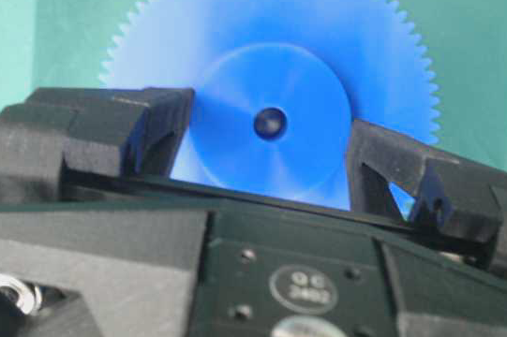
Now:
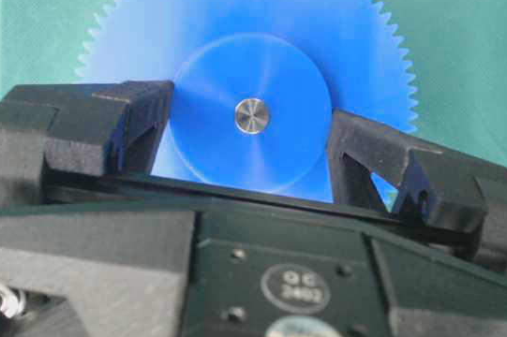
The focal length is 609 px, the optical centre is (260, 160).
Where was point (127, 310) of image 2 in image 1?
moved
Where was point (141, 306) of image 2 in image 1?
moved
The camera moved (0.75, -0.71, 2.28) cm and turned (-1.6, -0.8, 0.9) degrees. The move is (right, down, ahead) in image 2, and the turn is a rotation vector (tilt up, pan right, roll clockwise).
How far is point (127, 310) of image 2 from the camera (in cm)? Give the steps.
Same point in image 1: it moved, so can't triangulate
Estimated depth ≈ 8.6 cm
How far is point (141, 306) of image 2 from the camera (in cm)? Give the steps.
Same point in image 1: it moved, so can't triangulate
Estimated depth ≈ 8.6 cm
